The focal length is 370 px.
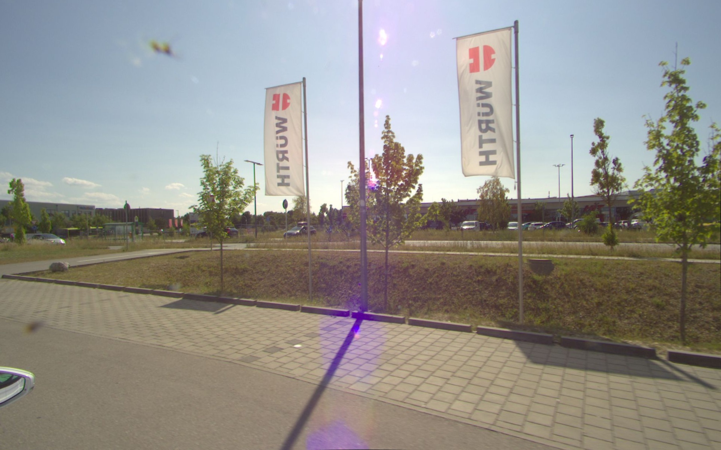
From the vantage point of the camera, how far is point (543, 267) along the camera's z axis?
1162cm

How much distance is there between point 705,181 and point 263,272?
47.1 ft

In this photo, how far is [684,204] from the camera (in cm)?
735

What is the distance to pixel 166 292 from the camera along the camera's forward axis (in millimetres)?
8775

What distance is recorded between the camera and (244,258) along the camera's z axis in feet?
56.9

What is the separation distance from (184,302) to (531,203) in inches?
3198

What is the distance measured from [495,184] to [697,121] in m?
31.0

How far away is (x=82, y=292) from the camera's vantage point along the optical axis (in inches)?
367

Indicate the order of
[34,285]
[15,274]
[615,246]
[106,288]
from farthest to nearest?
[615,246] → [15,274] → [34,285] → [106,288]

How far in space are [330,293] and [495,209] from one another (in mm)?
27575

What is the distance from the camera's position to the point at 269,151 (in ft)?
43.3

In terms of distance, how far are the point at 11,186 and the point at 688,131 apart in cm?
4443

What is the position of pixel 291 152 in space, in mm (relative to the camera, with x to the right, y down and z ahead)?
(-2495, -2739, 13181)

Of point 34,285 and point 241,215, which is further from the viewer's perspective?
point 241,215

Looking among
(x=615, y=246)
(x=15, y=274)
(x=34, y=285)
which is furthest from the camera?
(x=615, y=246)

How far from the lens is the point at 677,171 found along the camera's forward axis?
25.4 feet

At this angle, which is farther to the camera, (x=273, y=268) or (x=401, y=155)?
(x=273, y=268)

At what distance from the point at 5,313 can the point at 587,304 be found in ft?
44.0

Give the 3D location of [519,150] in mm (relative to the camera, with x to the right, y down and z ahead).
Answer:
(4213, -2086, 9798)

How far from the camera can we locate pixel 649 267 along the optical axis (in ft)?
35.6

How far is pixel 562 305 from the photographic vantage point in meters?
10.3

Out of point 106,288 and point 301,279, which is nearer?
point 106,288

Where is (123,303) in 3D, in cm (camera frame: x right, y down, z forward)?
(-512, 150, 796)
